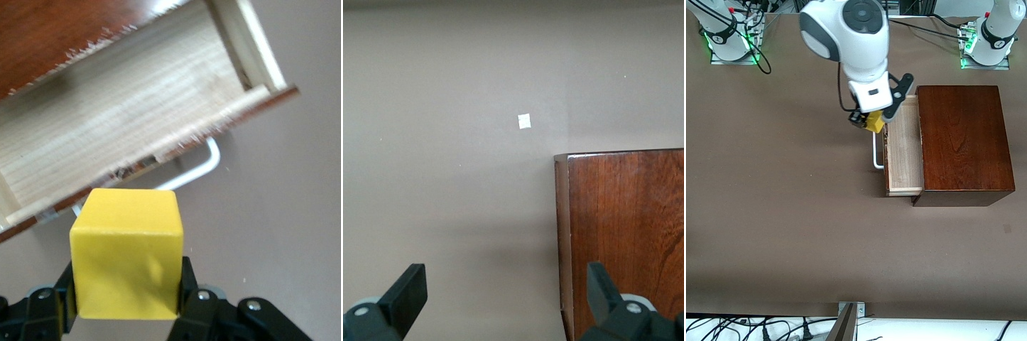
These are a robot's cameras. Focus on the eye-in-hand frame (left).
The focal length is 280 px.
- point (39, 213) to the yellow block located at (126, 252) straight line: 17 centimeters.
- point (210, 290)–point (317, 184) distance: 40 centimeters.
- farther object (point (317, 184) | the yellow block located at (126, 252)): Point (317, 184).
